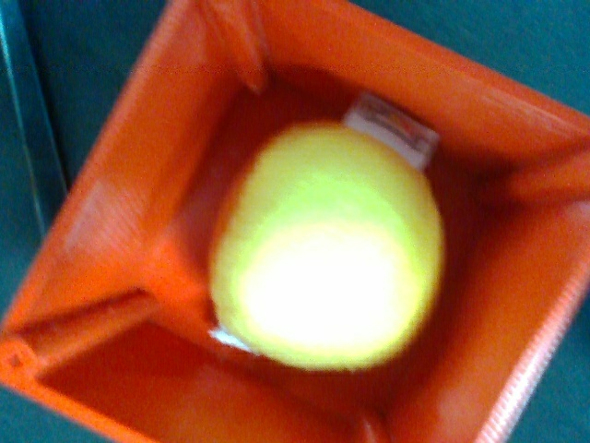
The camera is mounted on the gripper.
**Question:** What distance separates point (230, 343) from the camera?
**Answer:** 190 mm

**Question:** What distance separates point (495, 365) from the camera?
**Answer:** 127 mm

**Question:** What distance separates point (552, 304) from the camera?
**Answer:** 117 mm

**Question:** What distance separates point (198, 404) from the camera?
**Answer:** 148 mm

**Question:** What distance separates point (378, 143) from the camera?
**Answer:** 144 mm

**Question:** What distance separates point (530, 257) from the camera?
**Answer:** 139 mm

